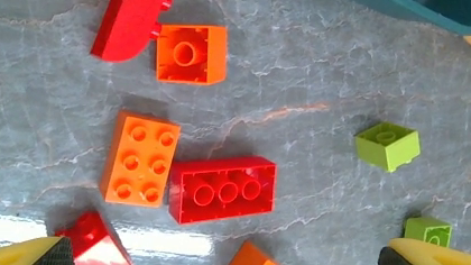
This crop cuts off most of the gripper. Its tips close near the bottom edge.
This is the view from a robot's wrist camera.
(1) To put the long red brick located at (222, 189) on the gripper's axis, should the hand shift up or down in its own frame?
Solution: down
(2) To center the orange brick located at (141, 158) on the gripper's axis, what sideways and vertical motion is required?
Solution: 4.6 cm left, 6.4 cm down
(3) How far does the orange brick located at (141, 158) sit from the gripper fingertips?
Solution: 15.3 cm
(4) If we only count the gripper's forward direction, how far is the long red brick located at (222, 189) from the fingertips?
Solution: 14.9 cm
